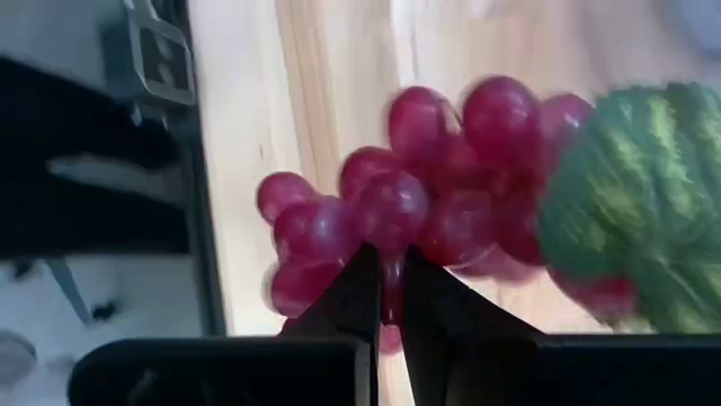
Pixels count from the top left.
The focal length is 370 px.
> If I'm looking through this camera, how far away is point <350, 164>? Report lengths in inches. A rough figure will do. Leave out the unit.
5
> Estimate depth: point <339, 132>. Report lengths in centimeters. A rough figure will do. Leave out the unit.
24
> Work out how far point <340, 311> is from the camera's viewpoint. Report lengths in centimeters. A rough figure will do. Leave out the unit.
7
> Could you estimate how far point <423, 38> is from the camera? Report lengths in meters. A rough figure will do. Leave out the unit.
0.22
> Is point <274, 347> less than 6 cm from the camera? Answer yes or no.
Yes.
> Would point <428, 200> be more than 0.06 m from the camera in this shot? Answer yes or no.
Yes.
